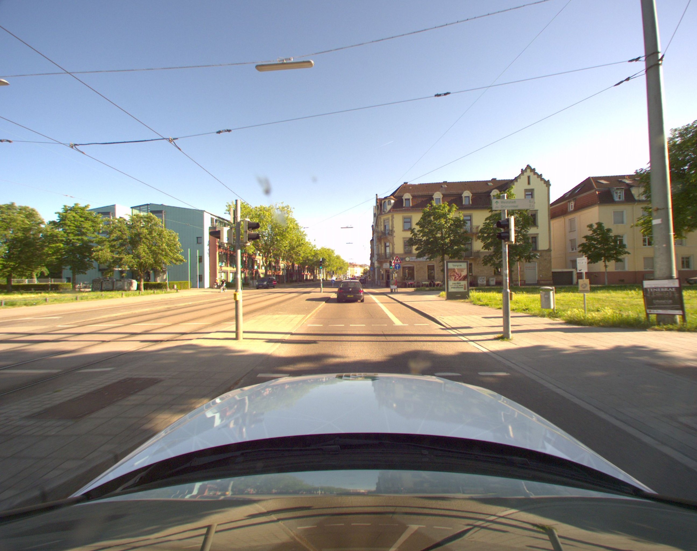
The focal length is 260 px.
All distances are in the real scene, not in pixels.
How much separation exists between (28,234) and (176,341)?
45.3 m

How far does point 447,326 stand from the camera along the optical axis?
26.4 ft

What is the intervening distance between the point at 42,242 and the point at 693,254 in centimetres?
8166

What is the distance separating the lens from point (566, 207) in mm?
43695

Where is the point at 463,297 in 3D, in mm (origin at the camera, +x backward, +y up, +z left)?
(-15200, -1346, -6454)

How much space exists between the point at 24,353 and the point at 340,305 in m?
11.4

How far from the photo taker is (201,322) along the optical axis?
9.63m

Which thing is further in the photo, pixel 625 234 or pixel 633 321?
pixel 625 234

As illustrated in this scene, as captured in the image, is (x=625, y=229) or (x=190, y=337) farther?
(x=625, y=229)

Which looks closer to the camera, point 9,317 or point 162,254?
point 9,317

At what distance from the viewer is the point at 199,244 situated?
44510 mm

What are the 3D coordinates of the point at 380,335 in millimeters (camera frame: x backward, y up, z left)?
(-6994, -1635, -716)

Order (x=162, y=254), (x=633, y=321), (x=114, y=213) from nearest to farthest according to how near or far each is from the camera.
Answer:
(x=633, y=321), (x=162, y=254), (x=114, y=213)

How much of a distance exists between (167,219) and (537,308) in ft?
176

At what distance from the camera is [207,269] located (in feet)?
149

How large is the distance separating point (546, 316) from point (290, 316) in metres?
8.91

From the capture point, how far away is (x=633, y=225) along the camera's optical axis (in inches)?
1254

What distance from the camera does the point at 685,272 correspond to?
118 ft

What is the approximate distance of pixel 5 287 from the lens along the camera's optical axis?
38.4 m

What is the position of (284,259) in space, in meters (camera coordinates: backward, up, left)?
(-71.02, 3.80, 18.89)

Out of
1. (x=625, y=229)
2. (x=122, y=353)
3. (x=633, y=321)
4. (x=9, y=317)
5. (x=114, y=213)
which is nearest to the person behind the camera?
(x=122, y=353)

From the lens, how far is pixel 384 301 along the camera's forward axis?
1720cm

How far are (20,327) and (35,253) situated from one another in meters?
34.5
